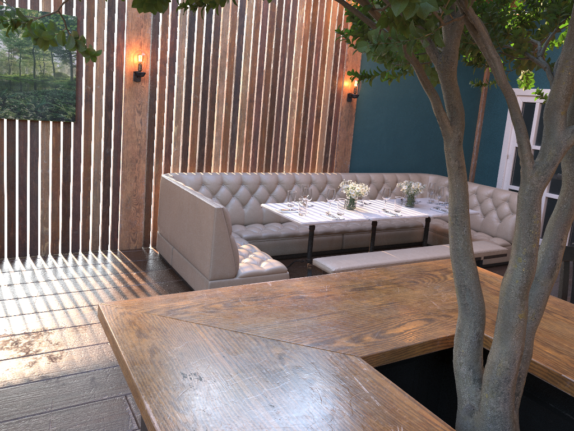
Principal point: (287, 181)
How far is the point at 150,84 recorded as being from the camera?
519cm

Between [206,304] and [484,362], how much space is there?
1.30 m

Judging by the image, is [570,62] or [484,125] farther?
[484,125]

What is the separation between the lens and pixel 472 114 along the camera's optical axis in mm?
7838

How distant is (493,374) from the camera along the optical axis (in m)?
1.29

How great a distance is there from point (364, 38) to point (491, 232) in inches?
200

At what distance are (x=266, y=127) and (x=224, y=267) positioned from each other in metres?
2.38

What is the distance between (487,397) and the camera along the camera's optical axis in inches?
51.6

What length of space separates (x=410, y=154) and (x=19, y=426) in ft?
19.6

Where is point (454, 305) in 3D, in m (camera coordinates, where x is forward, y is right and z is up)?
(1.94, 0.66, -0.48)

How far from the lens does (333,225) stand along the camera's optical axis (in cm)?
595

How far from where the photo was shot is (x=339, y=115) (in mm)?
6488

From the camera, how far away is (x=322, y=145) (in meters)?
6.44

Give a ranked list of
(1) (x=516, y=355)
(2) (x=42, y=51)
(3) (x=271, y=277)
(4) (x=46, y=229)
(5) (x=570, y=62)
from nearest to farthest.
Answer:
(5) (x=570, y=62) → (1) (x=516, y=355) → (3) (x=271, y=277) → (2) (x=42, y=51) → (4) (x=46, y=229)

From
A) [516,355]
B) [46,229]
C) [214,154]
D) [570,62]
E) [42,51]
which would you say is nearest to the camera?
[570,62]

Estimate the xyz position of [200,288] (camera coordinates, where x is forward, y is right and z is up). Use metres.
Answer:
(4.14, -0.72, -0.88)

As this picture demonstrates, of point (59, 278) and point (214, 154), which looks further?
point (214, 154)

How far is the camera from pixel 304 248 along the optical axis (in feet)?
18.3

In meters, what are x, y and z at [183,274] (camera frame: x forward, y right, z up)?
(4.51, -0.94, -0.84)

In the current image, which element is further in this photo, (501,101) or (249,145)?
(501,101)

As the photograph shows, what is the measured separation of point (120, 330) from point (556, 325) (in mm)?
1538

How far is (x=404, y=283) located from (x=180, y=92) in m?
3.89

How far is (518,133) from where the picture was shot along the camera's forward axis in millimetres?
1105
